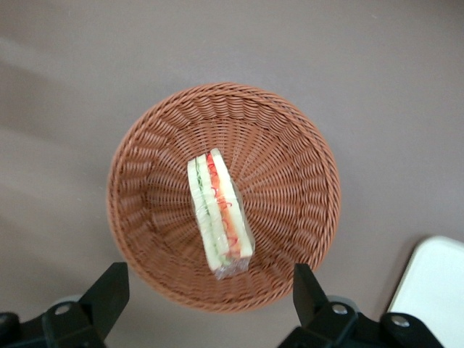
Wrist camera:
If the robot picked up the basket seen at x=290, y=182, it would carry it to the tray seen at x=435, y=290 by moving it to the right in the frame.
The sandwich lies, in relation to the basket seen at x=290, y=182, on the left side of it in the image.
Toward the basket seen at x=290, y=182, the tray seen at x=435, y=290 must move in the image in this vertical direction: up.
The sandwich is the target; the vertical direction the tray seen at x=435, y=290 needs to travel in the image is up.
